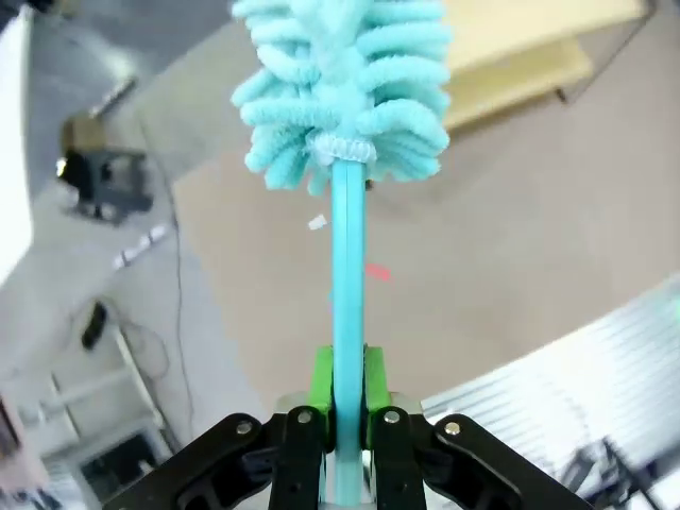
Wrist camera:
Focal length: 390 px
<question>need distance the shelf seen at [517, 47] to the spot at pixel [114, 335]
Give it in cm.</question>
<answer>236.4</answer>
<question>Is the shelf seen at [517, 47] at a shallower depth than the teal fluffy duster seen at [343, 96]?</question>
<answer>No</answer>
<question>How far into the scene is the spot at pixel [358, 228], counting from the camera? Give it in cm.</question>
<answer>10.9</answer>
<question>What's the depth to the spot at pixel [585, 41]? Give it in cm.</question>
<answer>55.8</answer>
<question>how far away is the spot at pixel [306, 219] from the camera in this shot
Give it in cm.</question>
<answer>70.5</answer>
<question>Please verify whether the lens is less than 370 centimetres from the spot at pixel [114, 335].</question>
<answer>Yes</answer>
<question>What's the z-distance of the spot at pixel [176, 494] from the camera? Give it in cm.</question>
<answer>7.4</answer>
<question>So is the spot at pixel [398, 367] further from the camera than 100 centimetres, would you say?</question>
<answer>No</answer>
